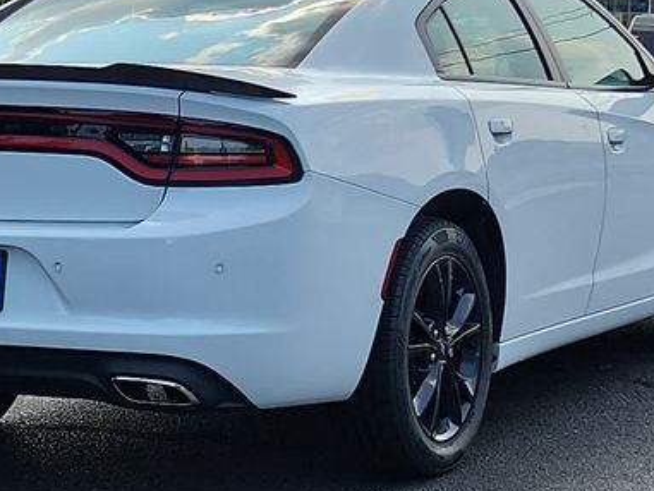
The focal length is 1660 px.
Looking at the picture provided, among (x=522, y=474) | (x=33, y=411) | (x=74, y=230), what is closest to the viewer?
(x=74, y=230)

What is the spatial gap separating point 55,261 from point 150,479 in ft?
3.31

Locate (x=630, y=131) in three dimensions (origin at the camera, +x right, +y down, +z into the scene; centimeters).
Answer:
(111, -42, 614)

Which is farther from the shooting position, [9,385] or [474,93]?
[474,93]

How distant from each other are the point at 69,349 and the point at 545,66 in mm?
2331

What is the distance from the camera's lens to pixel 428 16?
530 cm

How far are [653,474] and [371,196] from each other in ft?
4.35

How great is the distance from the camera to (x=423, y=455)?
4.84m

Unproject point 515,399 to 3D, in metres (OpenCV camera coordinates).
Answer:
(0.70, 0.57, 6.19)

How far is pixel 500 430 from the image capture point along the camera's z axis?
223 inches

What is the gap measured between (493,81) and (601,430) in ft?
4.09

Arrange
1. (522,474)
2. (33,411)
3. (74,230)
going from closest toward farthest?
(74,230)
(522,474)
(33,411)

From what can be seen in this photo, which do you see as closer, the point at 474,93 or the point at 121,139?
the point at 121,139

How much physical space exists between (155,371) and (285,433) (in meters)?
1.45

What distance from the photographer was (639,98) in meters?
6.36

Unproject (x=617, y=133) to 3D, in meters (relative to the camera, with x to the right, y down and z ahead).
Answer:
(1.04, -0.41, 6.03)

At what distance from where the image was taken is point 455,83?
5198 millimetres

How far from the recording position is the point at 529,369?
22.2ft

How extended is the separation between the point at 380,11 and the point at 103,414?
5.95 ft

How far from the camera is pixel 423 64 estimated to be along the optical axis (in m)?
5.14

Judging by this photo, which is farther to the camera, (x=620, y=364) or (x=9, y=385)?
(x=620, y=364)

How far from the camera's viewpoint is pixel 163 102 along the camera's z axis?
423 cm

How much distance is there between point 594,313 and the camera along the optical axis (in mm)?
6005
